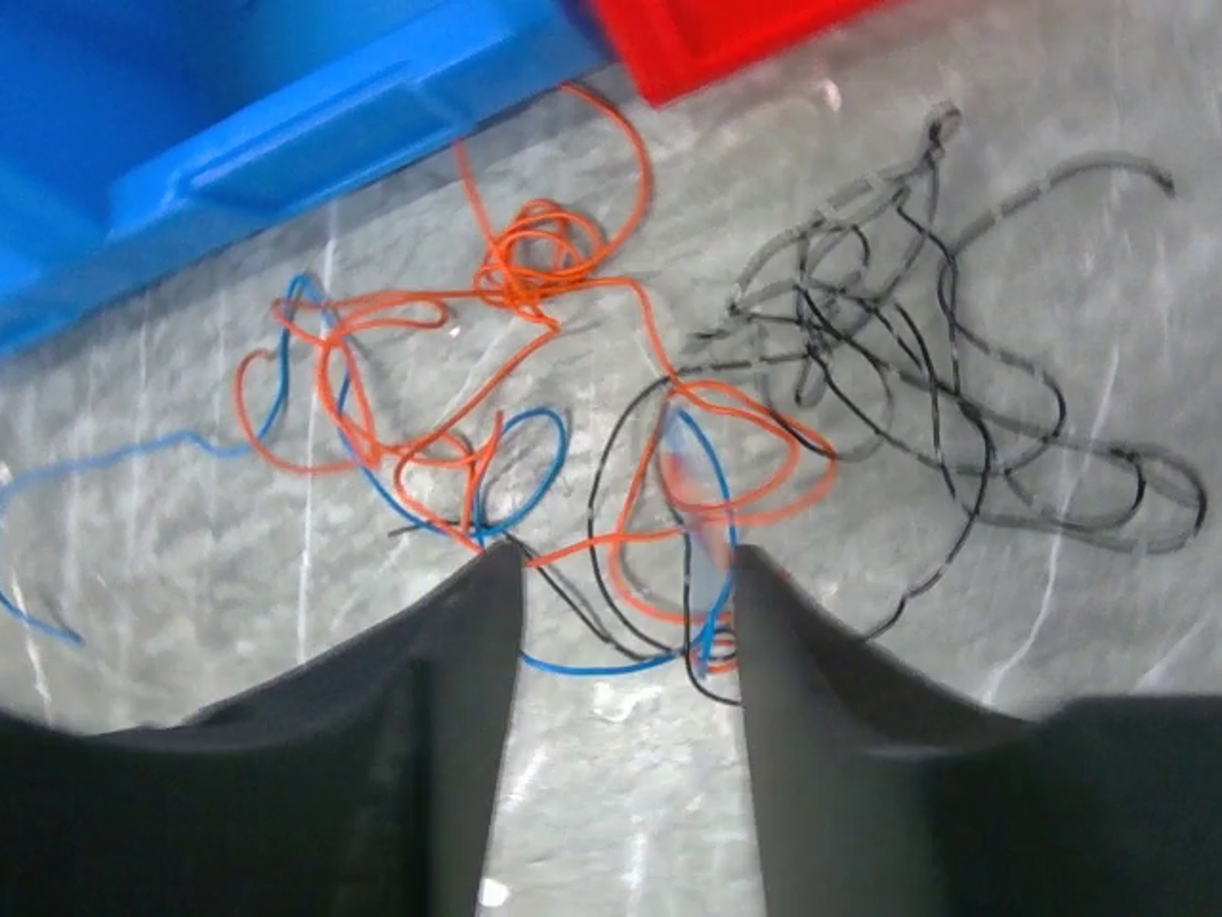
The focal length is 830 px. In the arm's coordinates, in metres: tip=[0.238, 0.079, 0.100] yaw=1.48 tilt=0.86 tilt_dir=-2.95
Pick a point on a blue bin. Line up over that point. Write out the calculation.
Blue bin: pixel (75, 138)
Spot straight below the gripper: (735, 503)
Offset right in the picture ≈ -0.169 m
Offset up in the picture ≈ 0.100 m
Picture right, in the arm's axes = (cos(yaw), sin(yaw)) = (cos(1.48), sin(1.48)) = (0.091, 0.996)
Picture up, in the arm's axes = (-sin(yaw), cos(yaw)) = (-0.996, 0.091)
Move = offset right * picture right + offset up * picture up = -0.169 * (0.091, 0.996) + 0.100 * (-0.996, 0.091) = (-0.115, -0.159) m
Target = tip + move = (0.238, 0.079) + (-0.115, -0.159) = (0.123, -0.080) m
Distance to move = sqrt((-0.115)^2 + (-0.159)^2) = 0.196 m
Already lined up (within 0.02 m)? 0.196 >= 0.02, so no
